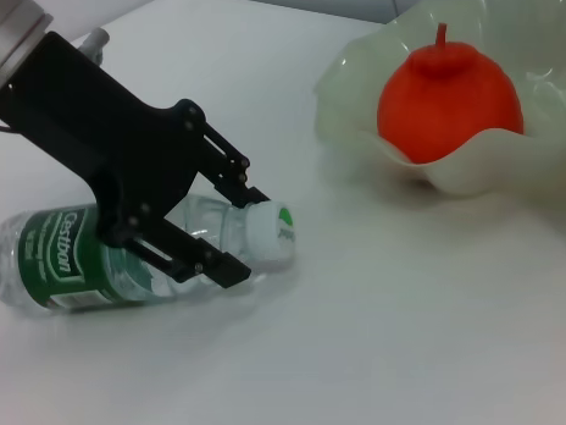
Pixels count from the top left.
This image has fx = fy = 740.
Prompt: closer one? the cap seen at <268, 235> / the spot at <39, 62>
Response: the spot at <39, 62>

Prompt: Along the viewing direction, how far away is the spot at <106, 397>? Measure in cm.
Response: The depth is 38.8 centimeters.

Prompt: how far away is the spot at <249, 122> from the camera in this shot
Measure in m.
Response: I'd estimate 0.595 meters.

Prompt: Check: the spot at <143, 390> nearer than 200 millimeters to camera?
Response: No.

